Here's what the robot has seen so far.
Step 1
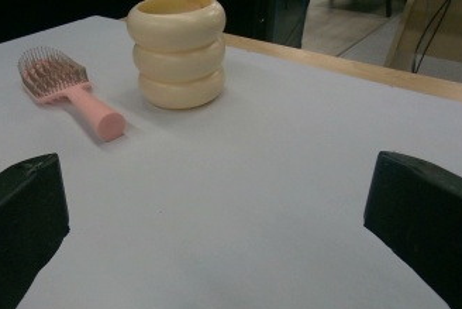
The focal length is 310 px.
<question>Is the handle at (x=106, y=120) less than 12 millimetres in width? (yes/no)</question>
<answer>no</answer>
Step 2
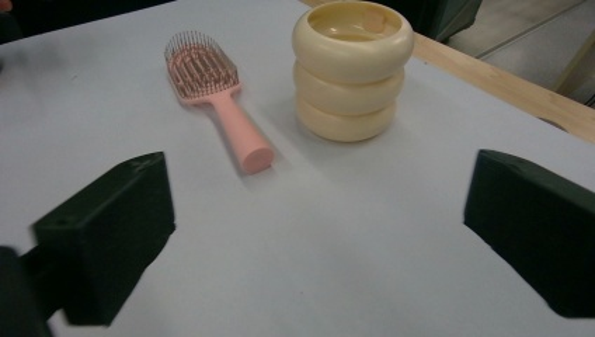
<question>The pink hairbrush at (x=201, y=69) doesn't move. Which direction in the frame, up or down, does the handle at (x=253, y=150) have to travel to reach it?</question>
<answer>up</answer>
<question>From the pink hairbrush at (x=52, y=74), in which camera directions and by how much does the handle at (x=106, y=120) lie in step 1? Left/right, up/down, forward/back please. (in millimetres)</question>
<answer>right by 96 millimetres; down by 75 millimetres; back by 96 millimetres</answer>
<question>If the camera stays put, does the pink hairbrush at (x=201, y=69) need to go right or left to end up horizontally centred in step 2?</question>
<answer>right</answer>
